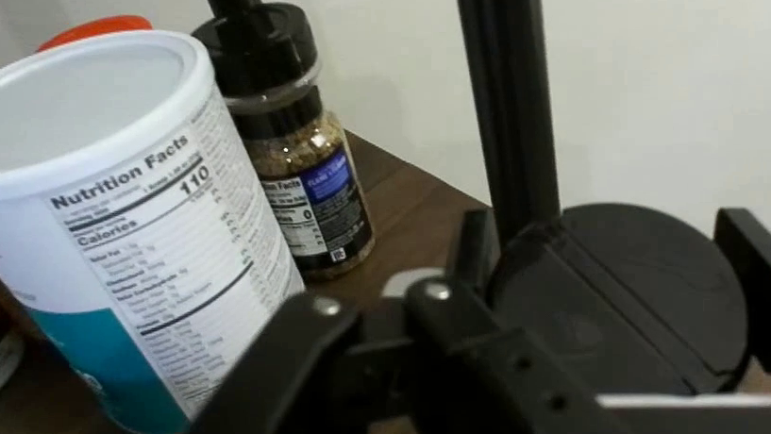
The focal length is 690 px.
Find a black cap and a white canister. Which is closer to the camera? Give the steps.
Black cap: pixel (260, 44), depth ≈ 28.8 cm
White canister: pixel (75, 162), depth ≈ 21.3 cm
Compare the depths: 21.3 < 28.8
Closer to the camera: white canister
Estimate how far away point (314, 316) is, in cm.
11.3
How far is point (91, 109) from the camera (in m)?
0.243
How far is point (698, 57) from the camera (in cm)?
115.3
